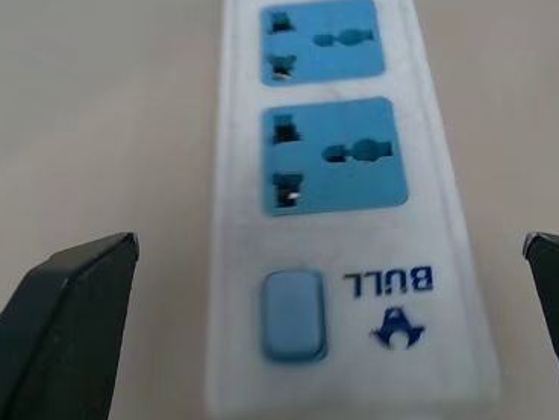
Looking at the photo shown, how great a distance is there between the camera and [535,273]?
104 mm

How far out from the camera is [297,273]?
0.122 m

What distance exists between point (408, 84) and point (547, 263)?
2.61 inches

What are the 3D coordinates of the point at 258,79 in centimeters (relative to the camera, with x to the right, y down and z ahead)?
(-0.6, -3.4, 15.8)

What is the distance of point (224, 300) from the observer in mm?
123

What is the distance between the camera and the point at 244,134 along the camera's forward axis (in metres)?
0.148

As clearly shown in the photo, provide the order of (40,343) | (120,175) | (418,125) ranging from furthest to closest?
(120,175) → (418,125) → (40,343)

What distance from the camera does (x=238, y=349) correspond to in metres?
0.117

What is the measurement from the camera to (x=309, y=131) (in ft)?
0.478

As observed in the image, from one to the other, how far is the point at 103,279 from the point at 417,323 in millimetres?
60

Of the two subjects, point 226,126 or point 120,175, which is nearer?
point 226,126

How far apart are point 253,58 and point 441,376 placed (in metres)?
0.096

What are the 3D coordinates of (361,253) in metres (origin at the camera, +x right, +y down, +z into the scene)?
(0.017, 0.009, 0.125)

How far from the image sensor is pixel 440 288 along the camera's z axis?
11.9 cm

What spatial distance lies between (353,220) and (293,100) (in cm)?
4.0

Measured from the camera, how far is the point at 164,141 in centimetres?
20.0

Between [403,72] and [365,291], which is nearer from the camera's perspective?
[365,291]

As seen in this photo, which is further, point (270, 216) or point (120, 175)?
point (120, 175)

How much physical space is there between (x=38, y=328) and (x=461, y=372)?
0.076 m

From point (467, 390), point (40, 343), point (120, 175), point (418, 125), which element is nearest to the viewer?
point (40, 343)

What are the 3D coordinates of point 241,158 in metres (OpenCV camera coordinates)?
(-0.009, -0.012, 0.144)

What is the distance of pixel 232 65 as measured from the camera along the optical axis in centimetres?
16.2
